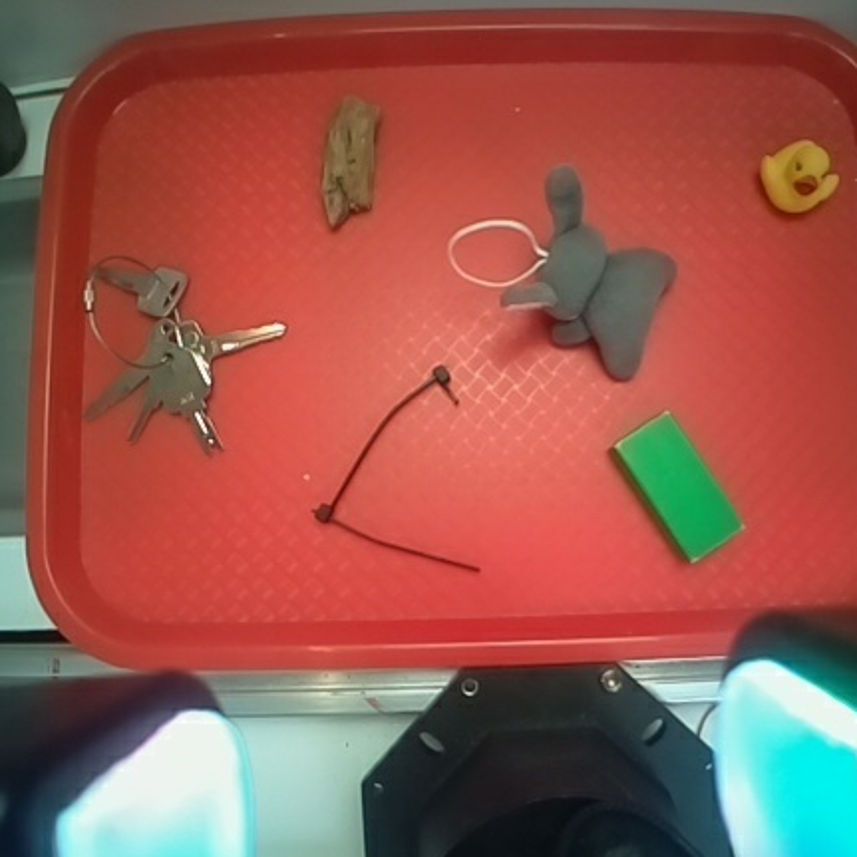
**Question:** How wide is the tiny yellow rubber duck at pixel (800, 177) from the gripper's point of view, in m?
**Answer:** 0.03 m

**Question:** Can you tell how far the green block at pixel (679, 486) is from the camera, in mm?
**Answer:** 287 mm

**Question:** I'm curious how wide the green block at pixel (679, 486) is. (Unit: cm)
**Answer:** 3 cm

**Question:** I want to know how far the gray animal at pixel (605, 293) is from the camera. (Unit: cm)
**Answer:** 27 cm

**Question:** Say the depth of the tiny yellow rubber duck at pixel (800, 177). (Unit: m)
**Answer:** 0.30 m

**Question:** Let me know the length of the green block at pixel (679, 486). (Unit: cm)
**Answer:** 6 cm

